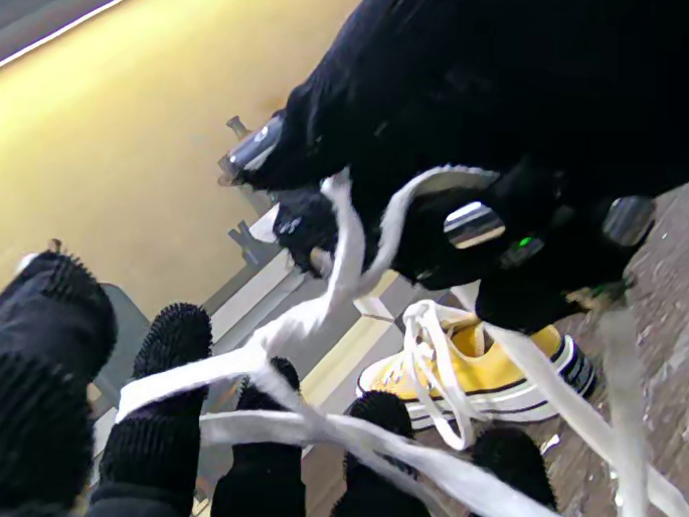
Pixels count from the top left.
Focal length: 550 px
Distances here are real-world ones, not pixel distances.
[request] How much distance lies between the spot at [27, 98] and the spot at [58, 75], point to point?
[reply] about 4.3 centimeters
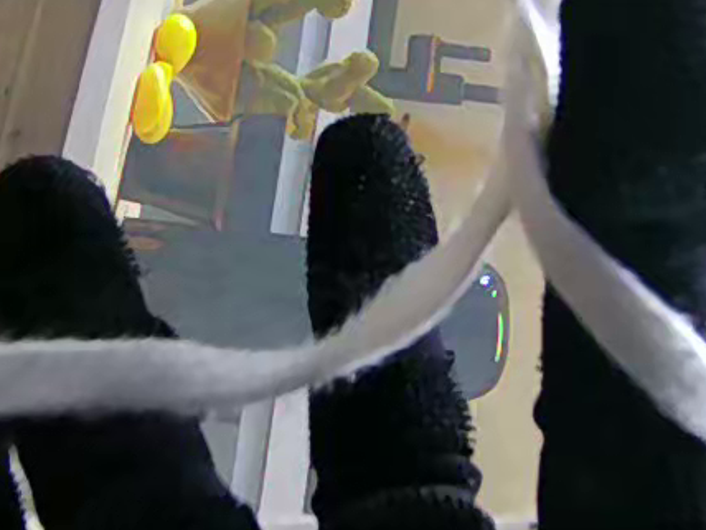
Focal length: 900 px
[request] How much distance lies between the spot at [103, 23] and the spot at [287, 269], point to point?
[reply] about 19.6 centimeters
